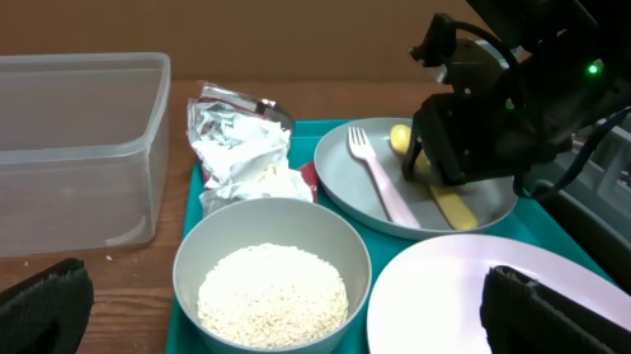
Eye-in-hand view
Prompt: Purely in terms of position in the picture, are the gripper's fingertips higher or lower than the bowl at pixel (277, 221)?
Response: Lower.

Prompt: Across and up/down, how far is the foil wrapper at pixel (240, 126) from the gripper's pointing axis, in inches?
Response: 1.8 inches to the left / 3.6 inches down.

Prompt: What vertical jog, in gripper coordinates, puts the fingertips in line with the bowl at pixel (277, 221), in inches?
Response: 4.6 inches down.

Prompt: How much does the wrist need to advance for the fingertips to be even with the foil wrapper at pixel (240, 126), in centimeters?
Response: 28.2 centimeters.

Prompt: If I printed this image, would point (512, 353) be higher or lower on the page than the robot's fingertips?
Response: Lower.

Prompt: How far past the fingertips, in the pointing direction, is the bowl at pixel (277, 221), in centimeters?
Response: 17.4 centimeters.

